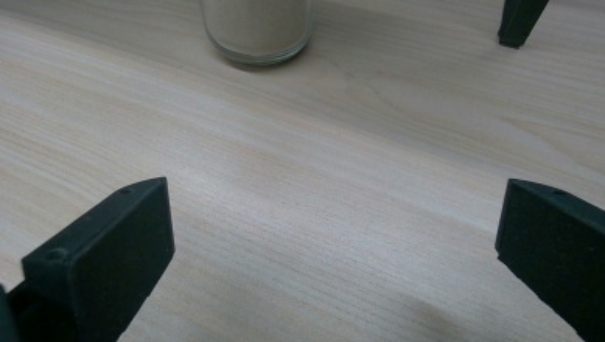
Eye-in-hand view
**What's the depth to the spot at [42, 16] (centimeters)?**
28.6cm

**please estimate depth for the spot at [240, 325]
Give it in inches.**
5.6in

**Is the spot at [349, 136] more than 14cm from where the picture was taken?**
Yes

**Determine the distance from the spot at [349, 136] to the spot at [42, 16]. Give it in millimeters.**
286mm

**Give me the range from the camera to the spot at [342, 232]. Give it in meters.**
0.175m

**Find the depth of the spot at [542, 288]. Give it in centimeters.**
8.2cm

